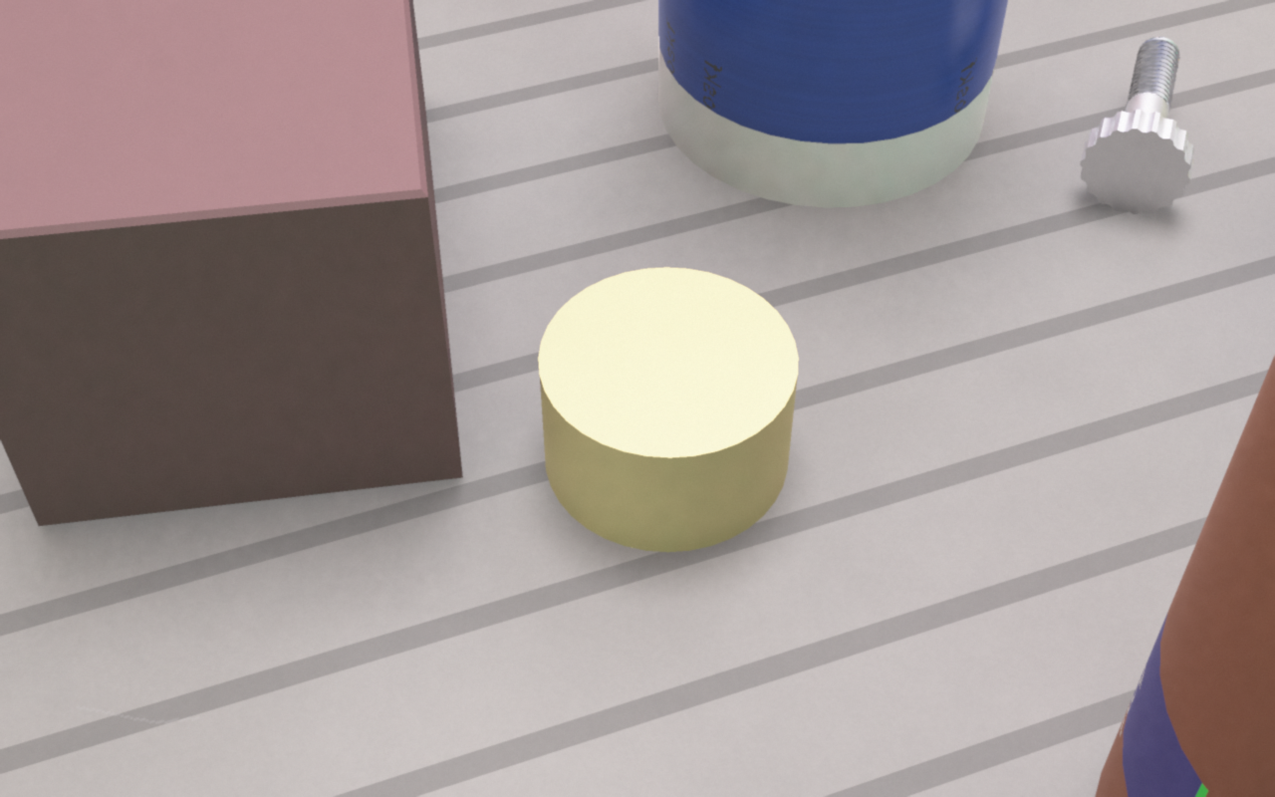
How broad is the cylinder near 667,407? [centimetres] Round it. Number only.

4

